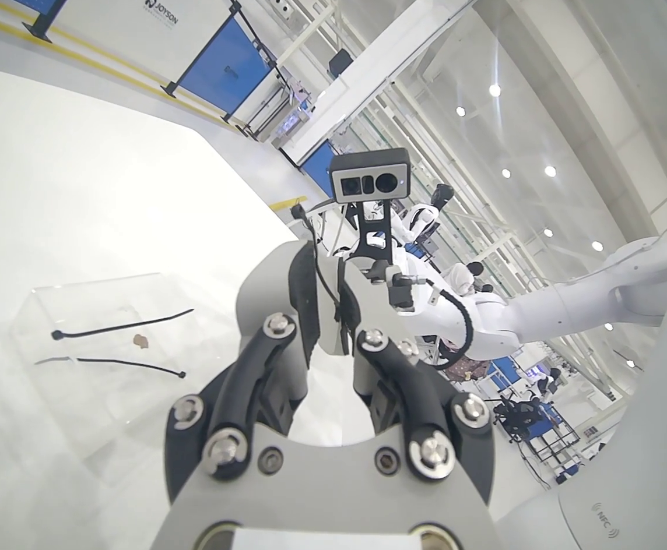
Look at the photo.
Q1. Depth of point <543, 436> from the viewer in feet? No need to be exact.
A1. 16

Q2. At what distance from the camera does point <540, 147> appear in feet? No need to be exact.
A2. 15

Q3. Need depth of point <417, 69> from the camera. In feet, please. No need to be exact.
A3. 17

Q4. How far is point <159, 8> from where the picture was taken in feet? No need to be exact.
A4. 6

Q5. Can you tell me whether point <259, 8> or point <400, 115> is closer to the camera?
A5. point <259, 8>

